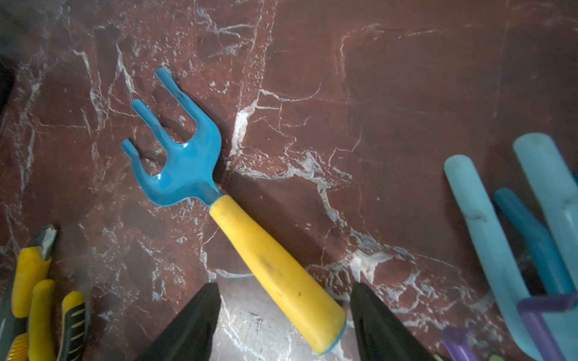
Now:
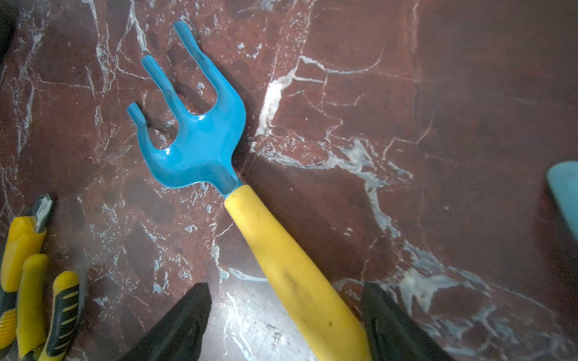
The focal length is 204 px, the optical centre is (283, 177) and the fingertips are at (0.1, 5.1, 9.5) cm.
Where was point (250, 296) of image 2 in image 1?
[235, 291]
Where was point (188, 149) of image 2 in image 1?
[176, 172]
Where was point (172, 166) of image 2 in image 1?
[164, 188]
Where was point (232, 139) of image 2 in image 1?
[211, 160]
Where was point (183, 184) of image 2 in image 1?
[173, 202]
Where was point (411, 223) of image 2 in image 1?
[353, 214]
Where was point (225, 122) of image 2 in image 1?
[205, 146]
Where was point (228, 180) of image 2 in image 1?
[211, 193]
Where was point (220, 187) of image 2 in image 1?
[205, 199]
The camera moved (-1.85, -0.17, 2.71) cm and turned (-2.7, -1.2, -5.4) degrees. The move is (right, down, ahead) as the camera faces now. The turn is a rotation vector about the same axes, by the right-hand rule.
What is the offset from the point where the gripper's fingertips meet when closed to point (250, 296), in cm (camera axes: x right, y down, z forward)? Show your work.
Same point in image 1: (235, 291)
Lens distortion: small, but non-square pixels can throw off triangulation
Depth by eye ≈ 12.5 cm
Right of the camera ≈ -2.0 cm
Down from the camera ≈ 6.8 cm
From the fingertips = (right, down, depth) - fingertips = (-2.0, 6.8, 12.5) - (0.1, 5.1, 9.5) = (-2.1, 1.7, 3.0) cm
Would closing now pinch that exact spot? no
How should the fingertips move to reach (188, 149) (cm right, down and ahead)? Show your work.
Same point in image 1: (176, 172)
Lens distortion: small
Without the rotation = (176, 172) rotated by (2.7, 1.2, 5.4) degrees = (182, 153)
Parallax in x = 182 - 188 = -6 px, too small to triangulate
Depth by eye ≈ 13.2 cm
Right of the camera = (x - centre x) × depth / focal length = (188 - 283) × 13.2 / 204 = -6.1 cm
Down from the camera = (y - centre y) × depth / focal length = (149 - 177) × 13.2 / 204 = -1.8 cm
From the fingertips = (right, down, depth) - fingertips = (-6.1, -1.8, 13.2) - (0.1, 5.1, 9.5) = (-6.2, -6.9, 3.7) cm
Would closing now pinch that exact spot? no
